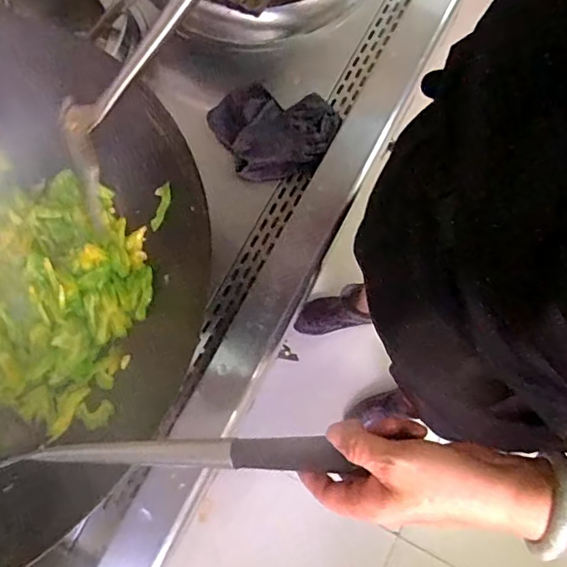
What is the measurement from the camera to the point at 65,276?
0.656 meters

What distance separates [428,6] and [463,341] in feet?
2.075

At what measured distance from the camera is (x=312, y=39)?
946mm

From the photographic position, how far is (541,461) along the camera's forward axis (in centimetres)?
36.0

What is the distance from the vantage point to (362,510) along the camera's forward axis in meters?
0.361

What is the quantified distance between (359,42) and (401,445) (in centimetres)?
79.6

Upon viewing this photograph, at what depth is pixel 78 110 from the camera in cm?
49.9

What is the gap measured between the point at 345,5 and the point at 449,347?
2.191 ft

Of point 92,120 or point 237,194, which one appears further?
point 237,194

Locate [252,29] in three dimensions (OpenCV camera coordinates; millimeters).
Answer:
(-54, -445, 923)

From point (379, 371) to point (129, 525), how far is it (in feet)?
3.033

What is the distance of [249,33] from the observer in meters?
0.924

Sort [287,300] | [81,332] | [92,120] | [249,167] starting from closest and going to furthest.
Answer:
[92,120]
[81,332]
[287,300]
[249,167]

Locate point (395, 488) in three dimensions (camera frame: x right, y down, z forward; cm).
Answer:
(7.4, 13.5, 34.7)

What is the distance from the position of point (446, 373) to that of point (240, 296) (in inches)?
12.43

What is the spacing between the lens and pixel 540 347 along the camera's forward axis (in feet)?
1.957

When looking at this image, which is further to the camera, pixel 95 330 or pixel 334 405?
pixel 334 405

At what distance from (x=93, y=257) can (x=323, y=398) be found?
956mm

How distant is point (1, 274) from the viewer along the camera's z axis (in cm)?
71.4

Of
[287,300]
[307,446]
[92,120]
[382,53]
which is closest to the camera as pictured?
[307,446]

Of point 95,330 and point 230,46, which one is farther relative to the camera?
point 230,46

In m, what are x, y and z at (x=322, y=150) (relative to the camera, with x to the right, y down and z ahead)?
(0.061, -0.209, 0.826)

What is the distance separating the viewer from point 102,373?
61.5cm
